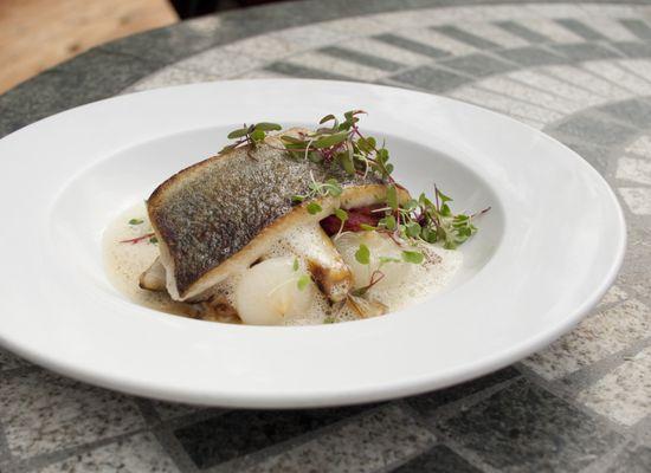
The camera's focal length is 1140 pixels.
Input: What length does the fish fillet at 245,214 have?
Output: 107 millimeters
Input: How long is the plated food at 289,231 in reality?
Output: 167 millimeters
